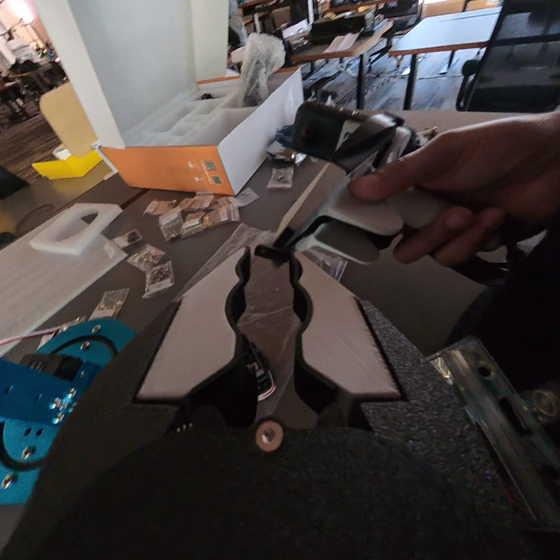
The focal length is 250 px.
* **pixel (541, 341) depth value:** 12.6cm
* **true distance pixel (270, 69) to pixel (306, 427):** 60.8cm
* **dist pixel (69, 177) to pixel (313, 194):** 174.3cm
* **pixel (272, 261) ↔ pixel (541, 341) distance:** 24.2cm
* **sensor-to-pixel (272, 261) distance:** 31.8cm
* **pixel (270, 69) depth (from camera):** 48.4cm
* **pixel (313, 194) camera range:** 14.7cm
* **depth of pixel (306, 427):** 20.5cm
